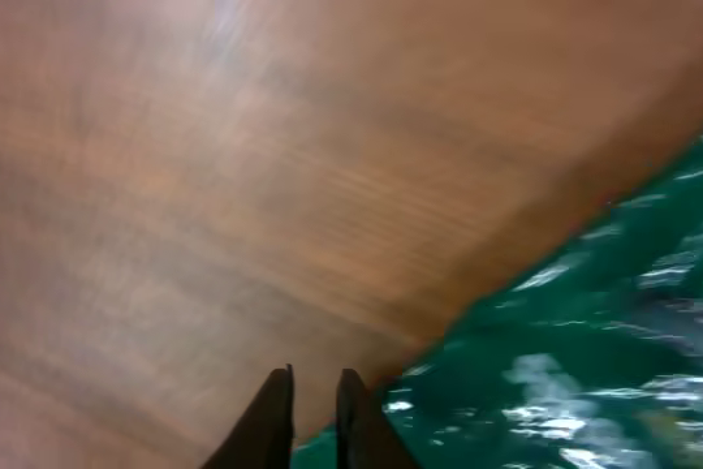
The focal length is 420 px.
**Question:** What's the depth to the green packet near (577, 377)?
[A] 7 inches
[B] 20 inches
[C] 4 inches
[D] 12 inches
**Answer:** [C] 4 inches

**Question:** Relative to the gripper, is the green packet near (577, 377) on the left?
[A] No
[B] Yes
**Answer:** [A] No

